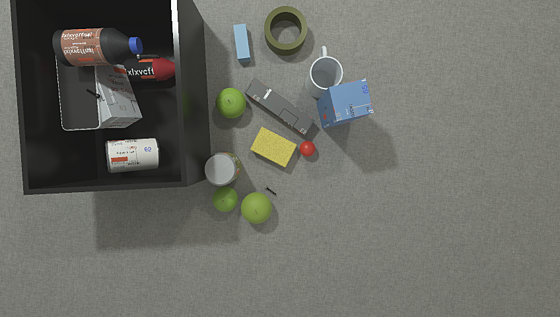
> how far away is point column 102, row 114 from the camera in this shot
Point column 102, row 114 sits about 63.6 cm away.
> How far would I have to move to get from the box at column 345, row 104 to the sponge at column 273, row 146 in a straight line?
Estimated: 22.3 cm.
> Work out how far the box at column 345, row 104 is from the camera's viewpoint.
I'd say 59.5 cm.
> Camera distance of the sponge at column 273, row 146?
Roughly 74.8 cm from the viewpoint.
